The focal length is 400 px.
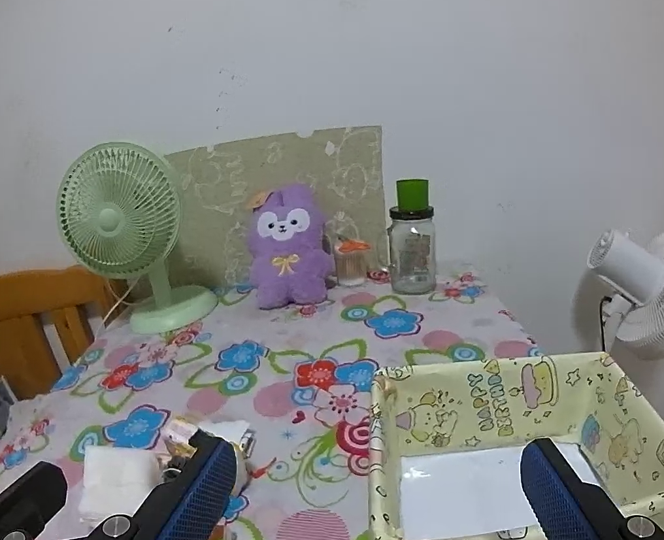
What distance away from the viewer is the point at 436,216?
76.1 centimetres

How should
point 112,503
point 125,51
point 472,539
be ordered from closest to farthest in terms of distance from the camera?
point 472,539 → point 112,503 → point 125,51

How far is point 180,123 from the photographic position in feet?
2.32

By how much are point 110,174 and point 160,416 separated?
1.131ft

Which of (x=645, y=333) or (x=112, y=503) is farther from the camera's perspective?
(x=645, y=333)

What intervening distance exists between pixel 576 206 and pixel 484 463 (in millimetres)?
677

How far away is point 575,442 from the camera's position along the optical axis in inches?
11.07

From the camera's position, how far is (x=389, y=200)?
29.74 inches

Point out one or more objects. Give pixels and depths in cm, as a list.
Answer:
- yellow paper-covered box [474, 491]: 26.0 cm
- white fan [655, 291]: 58.4 cm

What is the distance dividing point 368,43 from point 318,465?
68.3cm

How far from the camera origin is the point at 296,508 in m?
0.28

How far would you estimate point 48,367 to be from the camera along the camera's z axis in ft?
2.74

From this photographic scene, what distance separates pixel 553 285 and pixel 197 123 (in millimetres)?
811

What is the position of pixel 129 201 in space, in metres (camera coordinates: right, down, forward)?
(-0.293, -0.107, 0.526)

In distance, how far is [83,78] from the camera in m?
0.66

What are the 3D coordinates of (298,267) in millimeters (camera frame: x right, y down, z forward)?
(-53, -4, 655)

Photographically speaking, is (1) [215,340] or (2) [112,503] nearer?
(2) [112,503]

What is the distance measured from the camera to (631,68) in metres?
0.63
